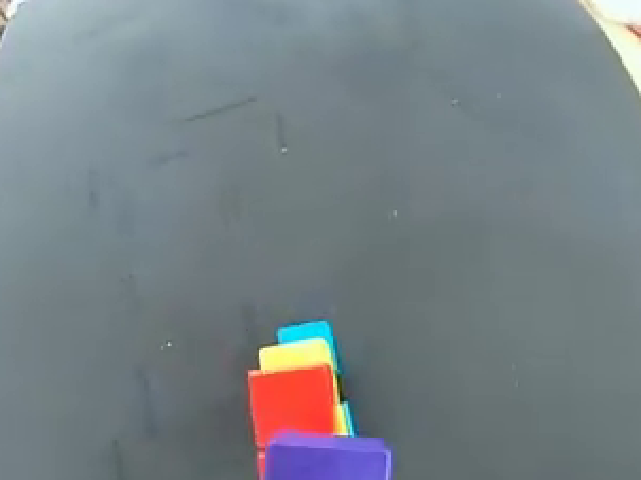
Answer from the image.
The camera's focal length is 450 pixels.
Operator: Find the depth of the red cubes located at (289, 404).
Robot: The red cubes located at (289, 404) sits about 16 cm away.
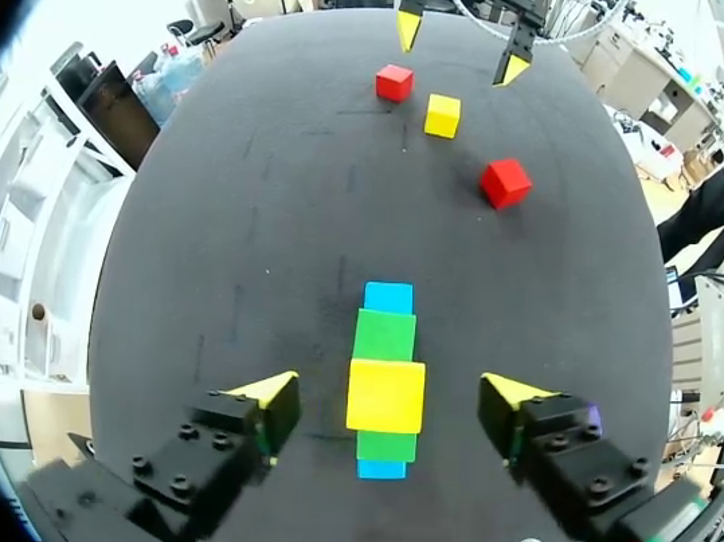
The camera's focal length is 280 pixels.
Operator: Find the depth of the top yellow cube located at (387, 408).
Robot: The top yellow cube located at (387, 408) sits about 11 cm away.
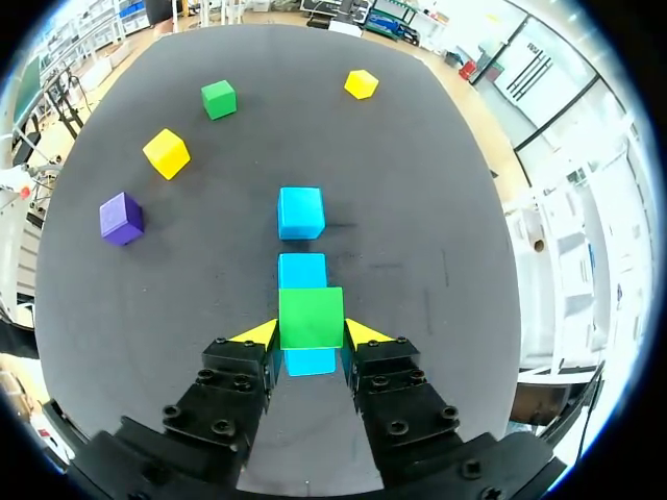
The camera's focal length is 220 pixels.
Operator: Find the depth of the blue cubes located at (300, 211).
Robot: The blue cubes located at (300, 211) sits about 15 cm away.
